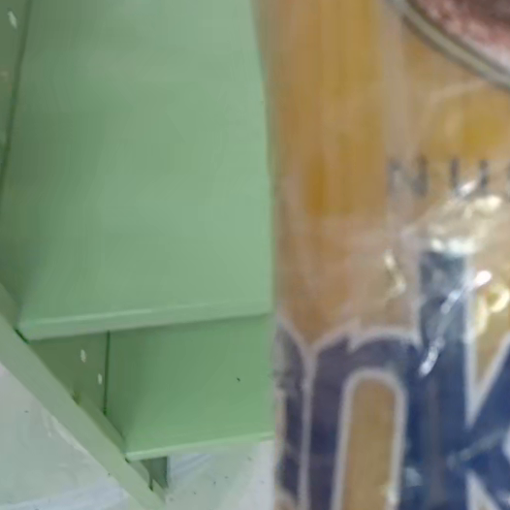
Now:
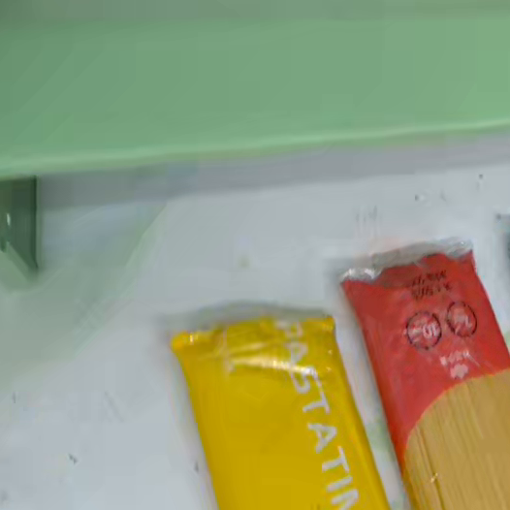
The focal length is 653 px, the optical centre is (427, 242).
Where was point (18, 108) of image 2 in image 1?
[180, 397]
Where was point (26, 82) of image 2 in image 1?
[185, 375]
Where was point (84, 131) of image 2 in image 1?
[227, 415]
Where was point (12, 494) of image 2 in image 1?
out of view
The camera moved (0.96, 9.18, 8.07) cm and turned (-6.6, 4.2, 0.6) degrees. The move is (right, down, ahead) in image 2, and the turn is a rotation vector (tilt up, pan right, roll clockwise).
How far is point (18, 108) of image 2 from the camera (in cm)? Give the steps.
Match in image 1: (180, 397)
Lens distortion: small, but non-square pixels can throw off triangulation
Depth ~ 27.0 cm
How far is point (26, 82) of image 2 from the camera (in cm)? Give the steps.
Match in image 1: (185, 375)
Lens distortion: small, but non-square pixels can throw off triangulation
Depth ~ 27.4 cm
